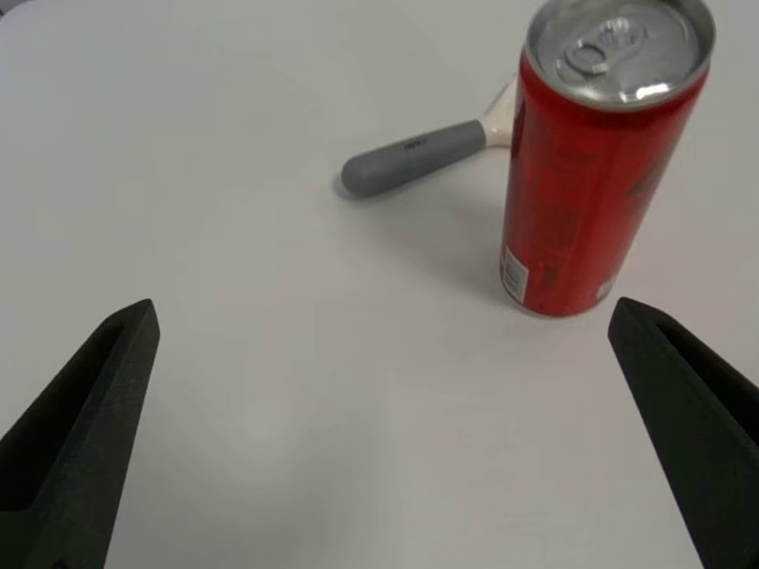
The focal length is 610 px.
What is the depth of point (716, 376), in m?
0.095
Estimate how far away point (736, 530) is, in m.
0.083
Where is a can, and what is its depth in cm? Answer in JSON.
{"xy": [614, 54], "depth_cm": 18.3}
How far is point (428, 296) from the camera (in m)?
0.320
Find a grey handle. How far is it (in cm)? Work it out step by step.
Pixel: (394, 165)
Edge pixels: (343, 183), (483, 133)
Size in the image = √((483 - 343)² + (183 - 133)²) = 149 px
True size ≈ 8.6 cm
Depth = focal length × true size / size in the image = 610 × 8.6 / 149 = 35.2 cm
